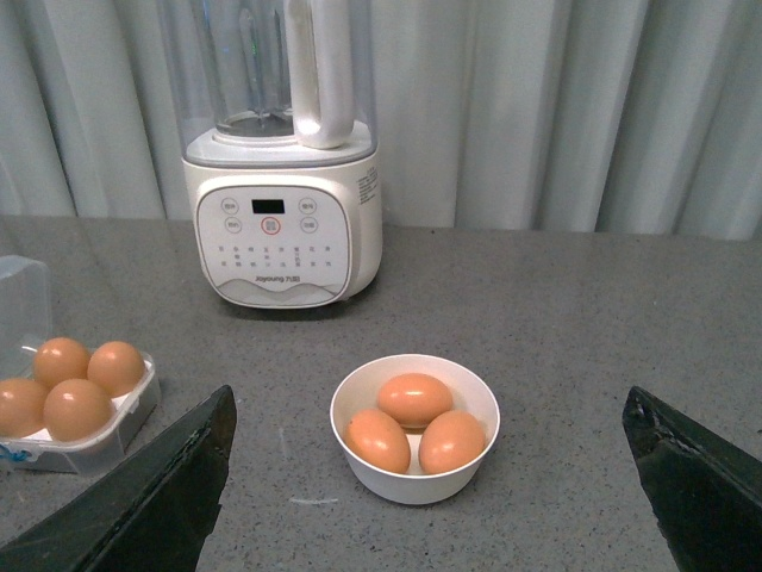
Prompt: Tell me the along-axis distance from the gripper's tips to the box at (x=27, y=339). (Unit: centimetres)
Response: Depth-wise, along the approach, the box at (x=27, y=339) lies in front of the fingers by 26.0 cm.

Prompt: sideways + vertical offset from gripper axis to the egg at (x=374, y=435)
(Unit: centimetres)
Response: To center the egg at (x=374, y=435) on the tool axis, the gripper moves 1.4 cm left and 17.4 cm down.

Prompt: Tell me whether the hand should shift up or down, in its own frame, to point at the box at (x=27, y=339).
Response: In the tool frame, the vertical direction toward the box at (x=27, y=339) is down.

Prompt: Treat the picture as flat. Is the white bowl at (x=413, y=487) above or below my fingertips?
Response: In the picture, the white bowl at (x=413, y=487) is below the fingertips.

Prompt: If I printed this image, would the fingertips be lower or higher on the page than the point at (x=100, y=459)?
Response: The fingertips are higher in the image.

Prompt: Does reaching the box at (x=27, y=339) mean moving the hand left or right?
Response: Compared with the jaws, the box at (x=27, y=339) is off to the left.

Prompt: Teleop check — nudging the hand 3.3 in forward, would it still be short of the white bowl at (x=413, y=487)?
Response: yes

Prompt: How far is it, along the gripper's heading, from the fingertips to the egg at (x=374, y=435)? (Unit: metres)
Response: The axial distance from the jaws to the egg at (x=374, y=435) is 0.153 m.

